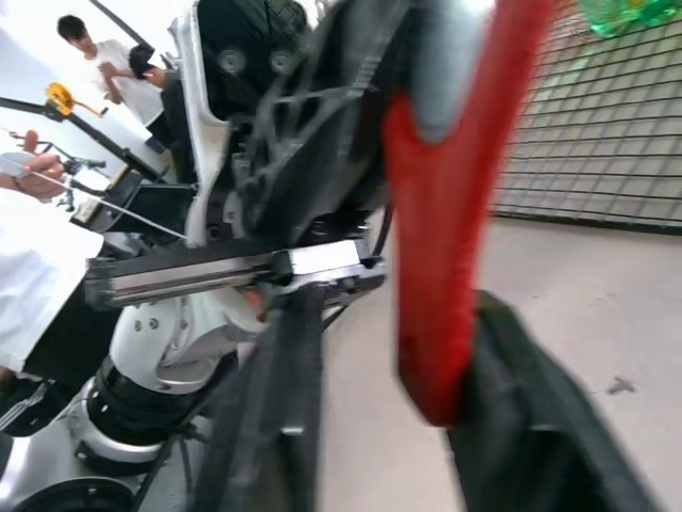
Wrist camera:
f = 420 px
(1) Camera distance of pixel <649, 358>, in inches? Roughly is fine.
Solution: 6 inches
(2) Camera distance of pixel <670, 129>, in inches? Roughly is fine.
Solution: 8 inches
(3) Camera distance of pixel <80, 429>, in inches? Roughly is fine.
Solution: 10 inches
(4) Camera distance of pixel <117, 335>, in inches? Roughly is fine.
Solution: 9 inches
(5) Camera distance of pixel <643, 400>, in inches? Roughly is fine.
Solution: 6 inches
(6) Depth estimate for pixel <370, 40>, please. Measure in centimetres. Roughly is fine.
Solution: 6 centimetres
